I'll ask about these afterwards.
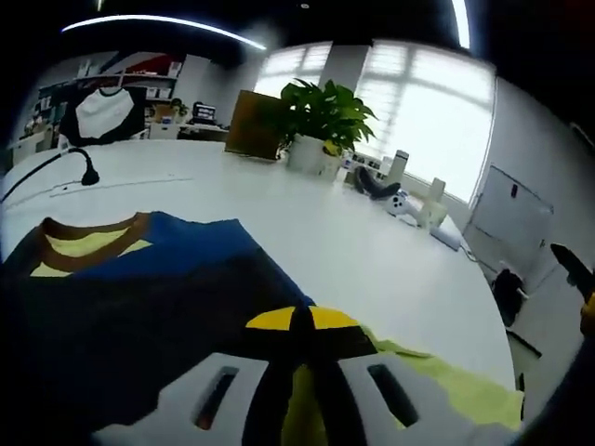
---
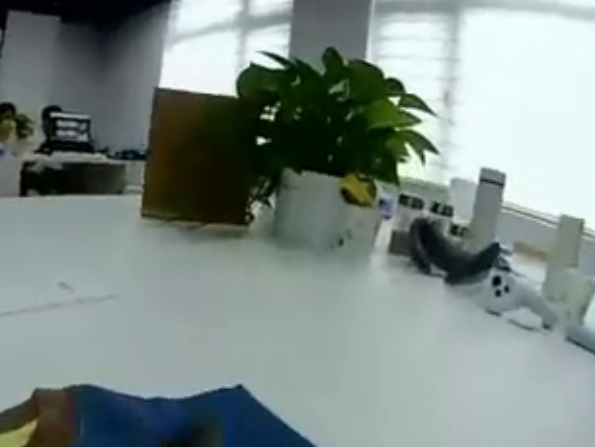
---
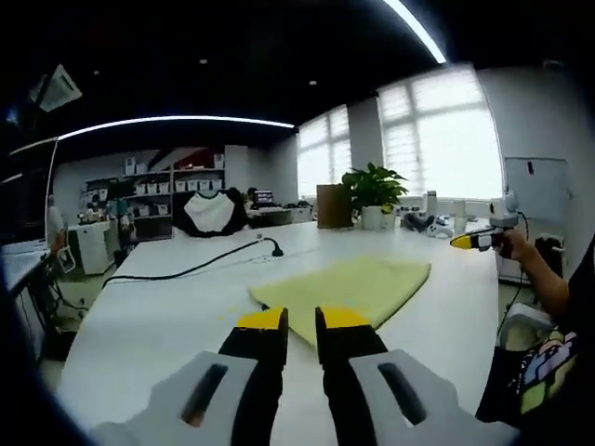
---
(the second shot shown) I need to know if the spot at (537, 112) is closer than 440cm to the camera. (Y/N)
Y
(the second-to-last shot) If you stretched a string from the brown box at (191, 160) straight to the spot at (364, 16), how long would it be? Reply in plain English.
Going straight from the brown box at (191, 160) to the spot at (364, 16) covers 218.3cm.
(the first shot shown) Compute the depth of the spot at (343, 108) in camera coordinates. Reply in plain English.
Relative to the camera, the spot at (343, 108) sits at a depth of 54.8cm.
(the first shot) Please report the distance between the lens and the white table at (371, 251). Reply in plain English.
The camera is separated from the white table at (371, 251) by 25.7cm.
